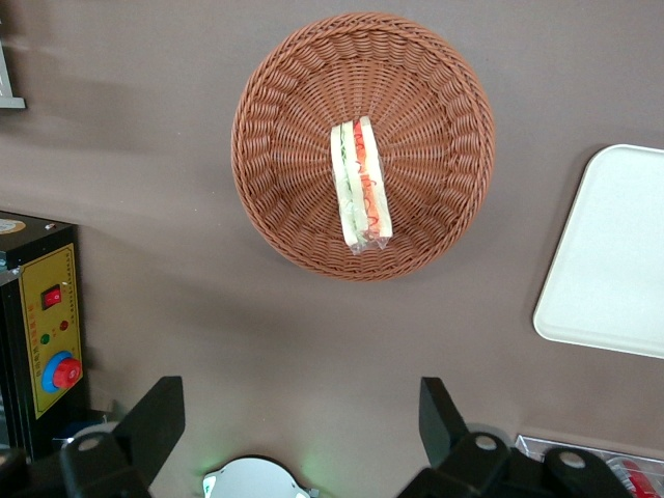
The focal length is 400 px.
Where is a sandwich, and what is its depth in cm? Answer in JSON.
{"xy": [360, 185], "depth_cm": 42.4}
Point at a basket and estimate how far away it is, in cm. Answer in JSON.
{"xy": [281, 123], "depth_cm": 48.8}
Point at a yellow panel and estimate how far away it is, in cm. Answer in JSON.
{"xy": [43, 332], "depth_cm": 52.6}
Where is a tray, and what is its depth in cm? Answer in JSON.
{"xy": [612, 259], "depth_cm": 51.4}
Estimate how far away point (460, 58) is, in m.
0.404
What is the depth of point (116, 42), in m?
0.479
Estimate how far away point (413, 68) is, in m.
0.449
